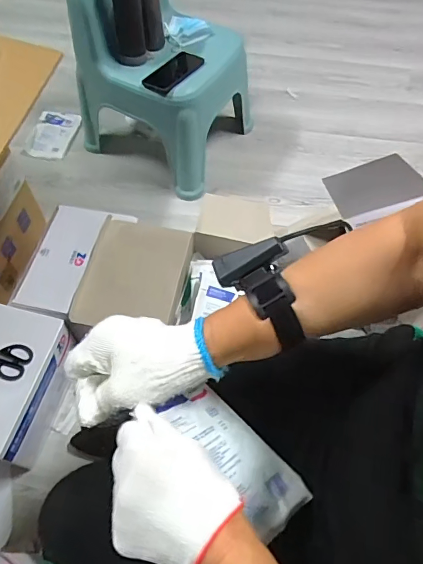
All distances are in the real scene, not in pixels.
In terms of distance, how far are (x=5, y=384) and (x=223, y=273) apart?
603mm

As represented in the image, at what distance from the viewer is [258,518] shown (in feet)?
1.23

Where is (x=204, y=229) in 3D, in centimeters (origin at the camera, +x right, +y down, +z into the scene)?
(-1.6, -12.1, 100.0)

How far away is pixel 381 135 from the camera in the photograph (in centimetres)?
148.9

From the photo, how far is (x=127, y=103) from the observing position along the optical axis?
3.658ft

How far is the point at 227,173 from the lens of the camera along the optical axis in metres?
1.34

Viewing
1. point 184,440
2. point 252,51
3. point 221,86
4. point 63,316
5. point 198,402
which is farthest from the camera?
point 252,51

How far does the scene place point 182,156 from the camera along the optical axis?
1.21 m

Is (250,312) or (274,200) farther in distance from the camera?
(274,200)

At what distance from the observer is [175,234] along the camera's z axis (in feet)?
3.28

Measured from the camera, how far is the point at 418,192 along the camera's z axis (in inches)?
30.24

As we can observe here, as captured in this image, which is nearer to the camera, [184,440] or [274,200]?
[184,440]

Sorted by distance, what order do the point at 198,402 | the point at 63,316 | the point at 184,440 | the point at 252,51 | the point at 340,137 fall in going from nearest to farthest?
1. the point at 184,440
2. the point at 198,402
3. the point at 63,316
4. the point at 340,137
5. the point at 252,51

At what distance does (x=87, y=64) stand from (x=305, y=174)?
720mm

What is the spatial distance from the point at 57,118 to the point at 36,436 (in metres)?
0.98

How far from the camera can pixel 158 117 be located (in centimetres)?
112.5

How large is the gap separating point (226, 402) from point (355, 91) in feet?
5.00

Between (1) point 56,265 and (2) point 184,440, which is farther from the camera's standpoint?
(1) point 56,265

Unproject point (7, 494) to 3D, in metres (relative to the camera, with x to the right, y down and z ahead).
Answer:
(-0.421, 0.439, 0.939)

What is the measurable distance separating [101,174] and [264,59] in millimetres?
849

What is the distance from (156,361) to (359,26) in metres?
2.03

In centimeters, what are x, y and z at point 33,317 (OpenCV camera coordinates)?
(-35.7, 7.0, 89.0)

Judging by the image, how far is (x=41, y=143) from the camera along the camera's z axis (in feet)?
4.52
